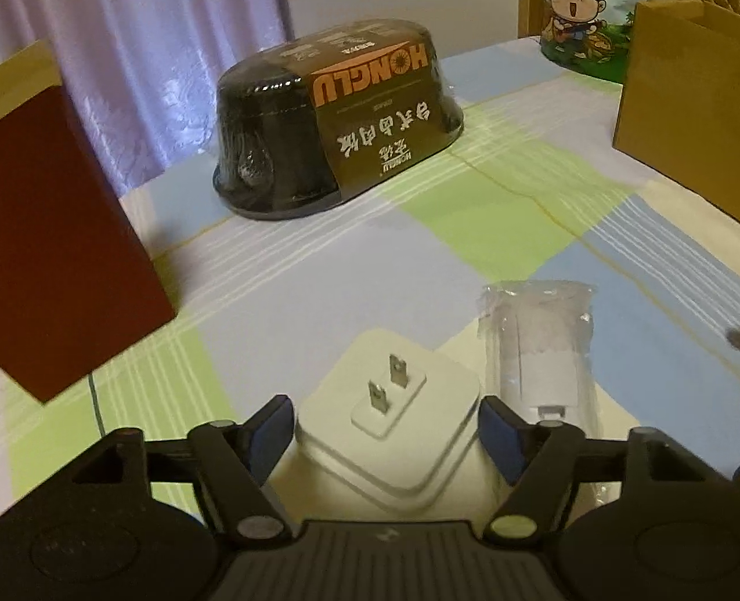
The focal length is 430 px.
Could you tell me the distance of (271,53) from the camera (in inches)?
10.12

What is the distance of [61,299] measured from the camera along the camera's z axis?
17.4cm

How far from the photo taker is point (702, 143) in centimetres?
22.6

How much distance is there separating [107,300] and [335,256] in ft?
0.424

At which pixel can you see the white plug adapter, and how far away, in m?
(391, 422), 0.142 m

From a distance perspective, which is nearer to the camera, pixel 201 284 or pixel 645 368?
pixel 645 368

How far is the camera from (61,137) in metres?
0.135

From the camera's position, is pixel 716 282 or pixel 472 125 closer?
pixel 716 282

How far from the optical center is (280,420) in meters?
0.127

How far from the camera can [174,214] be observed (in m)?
0.294

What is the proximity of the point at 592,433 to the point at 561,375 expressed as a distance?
29 mm

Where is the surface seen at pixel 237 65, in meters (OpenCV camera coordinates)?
(-0.092, -0.160, 0.255)

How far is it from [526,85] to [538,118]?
3.04 inches

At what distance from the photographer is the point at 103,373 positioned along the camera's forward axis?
0.208m

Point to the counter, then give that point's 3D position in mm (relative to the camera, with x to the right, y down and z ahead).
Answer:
(339, 264), at (-17, -20, 241)

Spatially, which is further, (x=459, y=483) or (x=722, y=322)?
(x=722, y=322)

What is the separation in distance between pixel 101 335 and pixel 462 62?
452mm

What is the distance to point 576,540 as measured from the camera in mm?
53

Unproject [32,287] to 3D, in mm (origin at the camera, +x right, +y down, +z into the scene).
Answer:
(-159, -6, 158)
